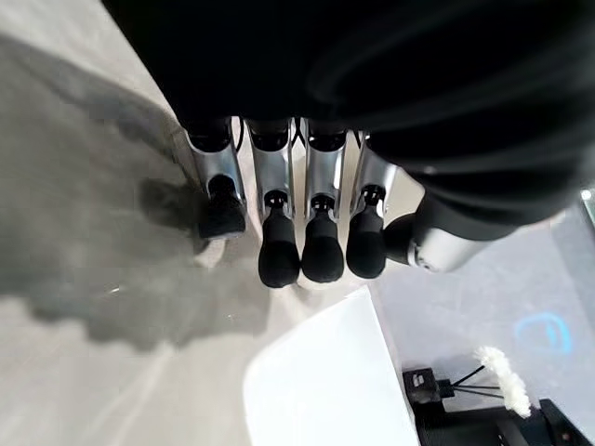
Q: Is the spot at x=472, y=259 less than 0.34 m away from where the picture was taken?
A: no
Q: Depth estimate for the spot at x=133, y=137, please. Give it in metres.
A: 0.102
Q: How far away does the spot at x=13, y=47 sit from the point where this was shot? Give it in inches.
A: 2.8
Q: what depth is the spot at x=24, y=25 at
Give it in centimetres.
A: 7.4
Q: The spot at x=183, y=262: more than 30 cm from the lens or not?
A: no
